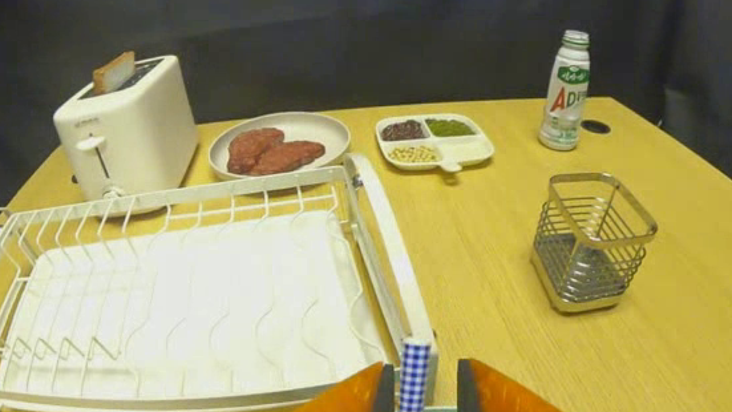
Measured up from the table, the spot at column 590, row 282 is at 3.4 cm.
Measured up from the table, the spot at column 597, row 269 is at 5.0 cm.
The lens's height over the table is 28.9 cm.
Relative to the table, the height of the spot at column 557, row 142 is 1.7 cm.
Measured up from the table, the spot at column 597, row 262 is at 5.8 cm.
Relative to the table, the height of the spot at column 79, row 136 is 14.0 cm.
